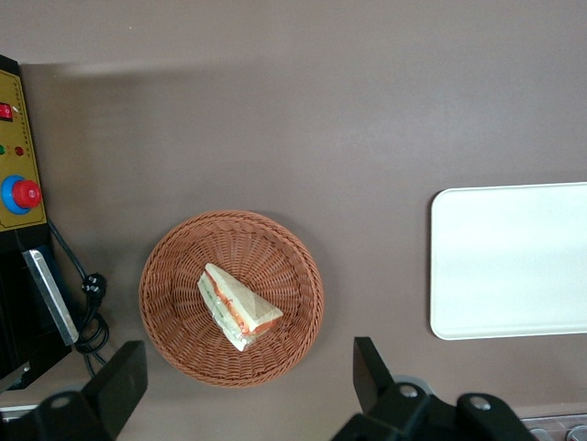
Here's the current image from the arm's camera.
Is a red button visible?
Yes.
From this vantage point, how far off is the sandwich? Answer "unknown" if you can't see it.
0.514 m.
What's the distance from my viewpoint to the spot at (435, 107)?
0.576 m.
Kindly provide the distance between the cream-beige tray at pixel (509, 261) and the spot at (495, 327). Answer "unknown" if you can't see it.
0.120 m.
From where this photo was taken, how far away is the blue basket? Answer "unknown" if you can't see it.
unknown
